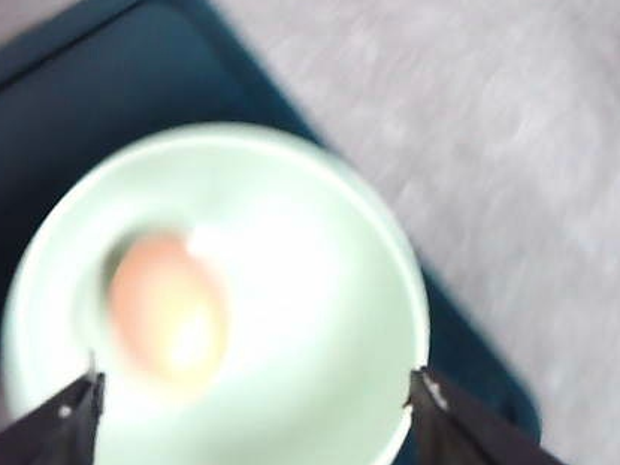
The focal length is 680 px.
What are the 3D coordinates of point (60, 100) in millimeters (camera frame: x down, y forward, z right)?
(-54, 273, -102)

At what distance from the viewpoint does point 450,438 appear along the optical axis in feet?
0.344

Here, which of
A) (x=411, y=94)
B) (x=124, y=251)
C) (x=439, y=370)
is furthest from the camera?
(x=411, y=94)

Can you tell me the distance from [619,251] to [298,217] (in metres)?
0.171

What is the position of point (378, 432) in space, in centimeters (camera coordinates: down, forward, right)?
(6.8, 23.2, 2.3)

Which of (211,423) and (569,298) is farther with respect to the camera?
(569,298)

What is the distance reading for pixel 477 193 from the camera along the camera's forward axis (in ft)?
1.058

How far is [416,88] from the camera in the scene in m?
0.323

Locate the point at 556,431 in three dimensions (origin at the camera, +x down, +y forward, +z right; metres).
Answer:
(0.088, 0.312, 0.109)

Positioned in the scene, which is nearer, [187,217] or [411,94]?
[187,217]

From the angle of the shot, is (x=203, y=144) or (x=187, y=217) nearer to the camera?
(x=203, y=144)

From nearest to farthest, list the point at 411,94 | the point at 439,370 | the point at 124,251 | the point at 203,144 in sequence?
1. the point at 203,144
2. the point at 124,251
3. the point at 439,370
4. the point at 411,94

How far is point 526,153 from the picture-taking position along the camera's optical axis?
1.094 ft

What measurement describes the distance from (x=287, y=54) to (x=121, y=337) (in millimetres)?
146

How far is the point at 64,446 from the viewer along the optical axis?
3.94 inches

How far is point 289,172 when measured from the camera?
0.796 ft

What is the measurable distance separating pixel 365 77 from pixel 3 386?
0.203 m

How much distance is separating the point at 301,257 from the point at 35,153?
4.52 inches

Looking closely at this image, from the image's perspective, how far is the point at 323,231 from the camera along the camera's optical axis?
0.257 metres

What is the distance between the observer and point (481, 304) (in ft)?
1.027

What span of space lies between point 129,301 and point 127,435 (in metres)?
0.049

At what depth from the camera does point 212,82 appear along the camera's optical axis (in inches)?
11.50

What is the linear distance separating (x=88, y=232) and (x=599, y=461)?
244 mm
